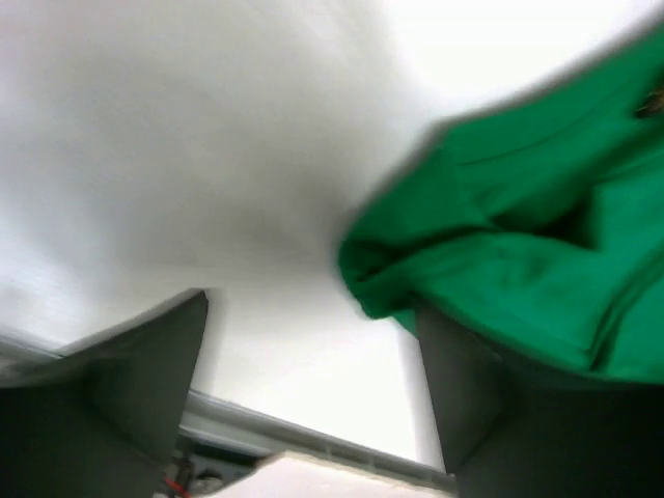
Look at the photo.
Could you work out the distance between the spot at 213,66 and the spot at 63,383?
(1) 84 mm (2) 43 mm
(1) 84 mm
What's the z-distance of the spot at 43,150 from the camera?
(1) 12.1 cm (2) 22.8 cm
(1) 12.1 cm
